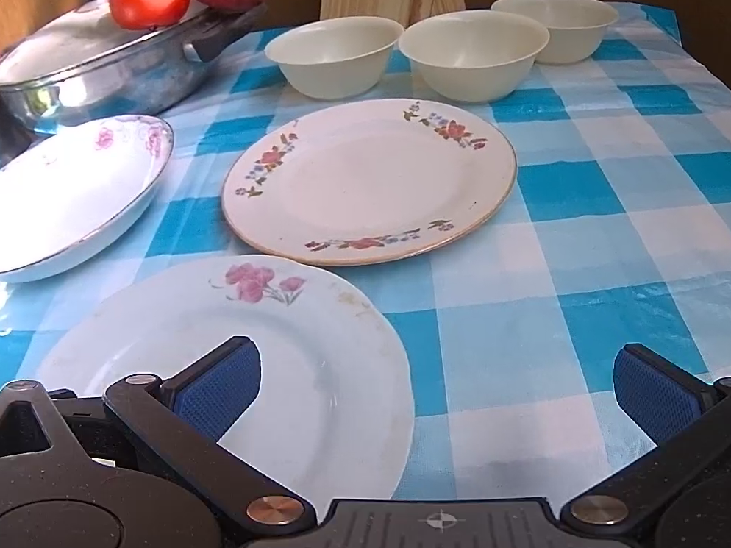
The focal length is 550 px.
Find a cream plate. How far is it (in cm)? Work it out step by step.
Position in the image: (382, 179)
Endpoints: (222, 203), (515, 161)
Span in pixels = √((515 − 222)² + (203 − 161)²) = 296 px
Physical span ≈ 17.1 cm
Distance = focal length × physical span / span in pixels = 550 × 17.1 / 296 = 31.8 cm
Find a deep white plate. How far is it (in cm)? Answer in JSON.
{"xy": [329, 422], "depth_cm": 19.3}
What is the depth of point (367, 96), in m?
0.435
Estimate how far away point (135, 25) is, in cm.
36.2
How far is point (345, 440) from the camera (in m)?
0.184
